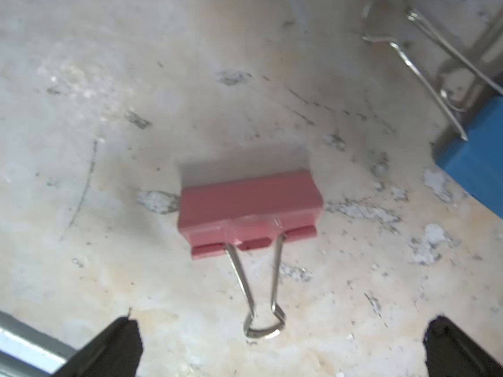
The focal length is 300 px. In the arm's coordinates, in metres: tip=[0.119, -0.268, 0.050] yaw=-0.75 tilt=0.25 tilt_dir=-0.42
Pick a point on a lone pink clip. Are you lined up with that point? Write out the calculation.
Lone pink clip: at (248, 206)
Where the gripper would land: (266, 249)
Gap right in the picture ~ -0.008 m
Gap up in the picture ~ 0.027 m
Picture right, in the arm's axes = (cos(yaw), sin(yaw)) = (cos(-0.75), sin(-0.75)) = (0.732, -0.682)
Picture up, in the arm's axes = (-sin(yaw), cos(yaw)) = (0.682, 0.732)
Move = gap right * picture right + gap up * picture up = -0.008 * (0.732, -0.682) + 0.027 * (0.682, 0.732) = (0.013, 0.025) m
New position = tip + move = (0.119, -0.268) + (0.013, 0.025) = (0.132, -0.243) m
Length of the move = sqrt(0.013**2 + 0.025**2) = 0.028 m
Lined up (within 0.02 m)? 0.028 >= 0.02, so no
